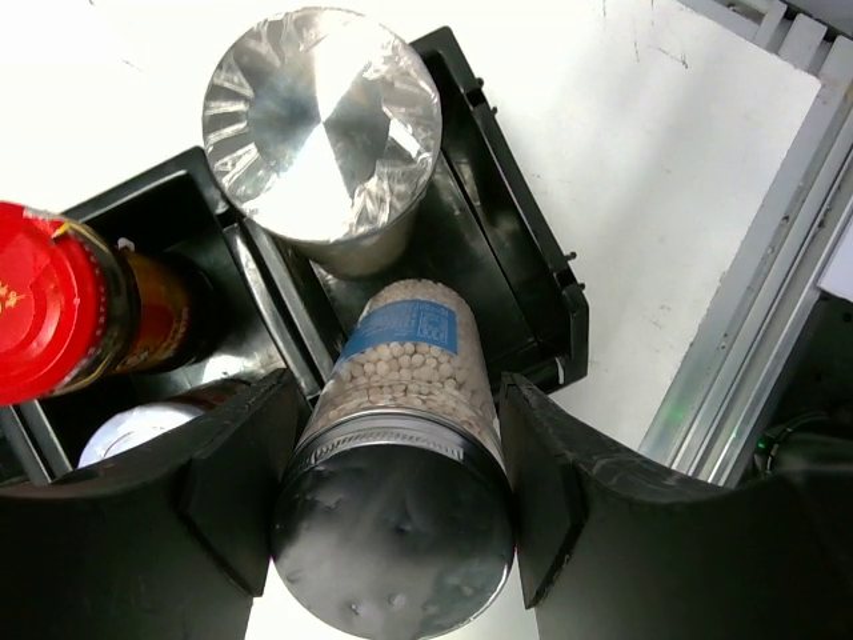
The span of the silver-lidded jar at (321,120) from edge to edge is 6.8 centimeters.
